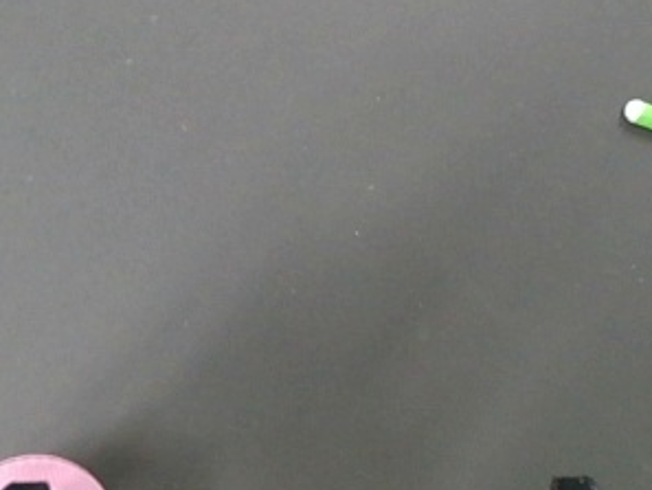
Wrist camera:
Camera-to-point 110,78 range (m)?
0.445 metres
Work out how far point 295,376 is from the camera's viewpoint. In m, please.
0.473 metres
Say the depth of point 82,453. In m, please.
0.433 metres
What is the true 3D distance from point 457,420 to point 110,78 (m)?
0.276 metres
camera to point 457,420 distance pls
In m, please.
0.506 metres
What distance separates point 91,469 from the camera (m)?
0.435 metres
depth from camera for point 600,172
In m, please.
0.550 metres
